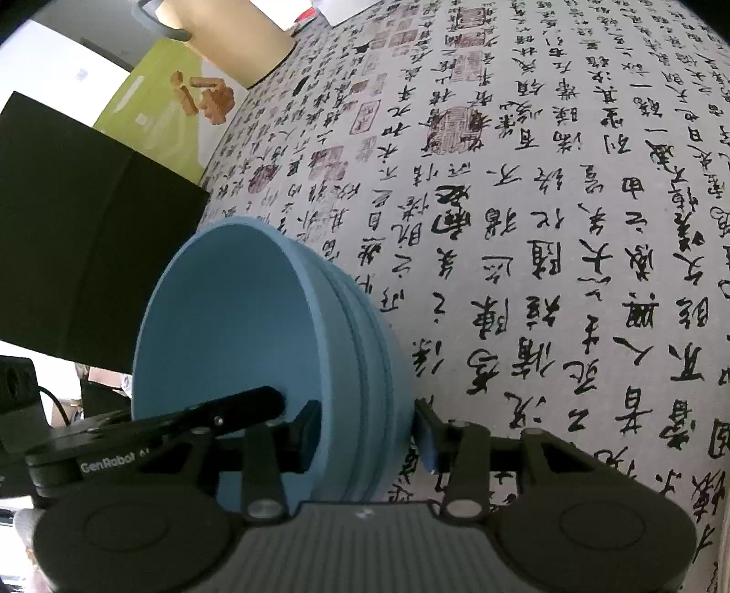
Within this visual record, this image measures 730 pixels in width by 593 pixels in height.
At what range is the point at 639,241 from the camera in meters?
0.145

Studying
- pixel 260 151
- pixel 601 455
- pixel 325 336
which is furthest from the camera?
pixel 260 151

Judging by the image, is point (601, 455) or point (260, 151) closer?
point (601, 455)

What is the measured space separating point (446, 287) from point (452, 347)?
0.125 feet

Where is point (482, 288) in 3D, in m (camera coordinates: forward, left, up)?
(0.194, -0.069, 0.024)

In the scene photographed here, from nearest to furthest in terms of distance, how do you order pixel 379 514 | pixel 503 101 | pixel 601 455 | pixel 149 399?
pixel 379 514
pixel 601 455
pixel 149 399
pixel 503 101

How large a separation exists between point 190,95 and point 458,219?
1.618ft

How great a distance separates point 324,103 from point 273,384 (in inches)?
13.15

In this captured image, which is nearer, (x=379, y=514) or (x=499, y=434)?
(x=379, y=514)

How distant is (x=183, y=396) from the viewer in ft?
0.571

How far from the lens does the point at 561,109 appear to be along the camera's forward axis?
0.184 m

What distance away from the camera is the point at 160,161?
392 millimetres

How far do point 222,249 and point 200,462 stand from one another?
0.364 feet

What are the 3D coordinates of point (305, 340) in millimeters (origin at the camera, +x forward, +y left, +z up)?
(177, 32, -6)

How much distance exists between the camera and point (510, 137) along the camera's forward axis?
203mm

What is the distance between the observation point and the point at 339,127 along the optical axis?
30.6cm

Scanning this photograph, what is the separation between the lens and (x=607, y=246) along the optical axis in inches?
6.15

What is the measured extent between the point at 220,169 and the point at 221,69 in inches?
8.93

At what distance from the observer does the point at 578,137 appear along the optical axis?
6.89 inches

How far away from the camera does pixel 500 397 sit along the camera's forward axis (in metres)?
0.173

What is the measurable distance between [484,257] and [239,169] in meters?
0.354

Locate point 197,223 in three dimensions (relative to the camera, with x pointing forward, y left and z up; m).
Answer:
(0.412, 0.233, 0.147)

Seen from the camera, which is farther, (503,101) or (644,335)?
(503,101)
